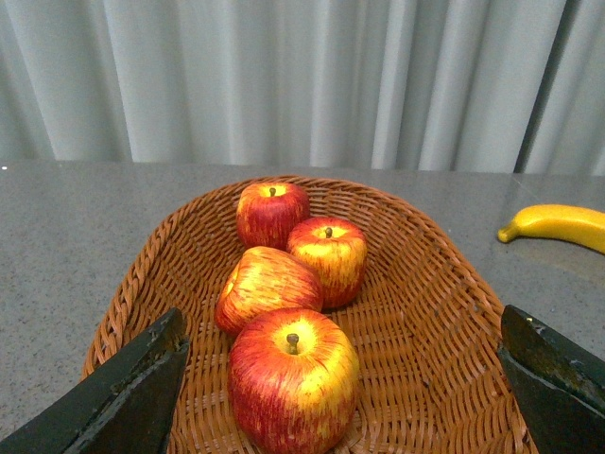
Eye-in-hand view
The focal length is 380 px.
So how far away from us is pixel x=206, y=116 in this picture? Around 24.9 in.
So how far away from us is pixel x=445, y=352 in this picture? Around 9.8 in.
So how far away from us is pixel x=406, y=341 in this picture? Around 11.0 in.
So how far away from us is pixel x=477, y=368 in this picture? Around 8.7 in.
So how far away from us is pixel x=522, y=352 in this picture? Around 3.4 in.
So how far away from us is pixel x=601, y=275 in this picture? Around 15.1 in.
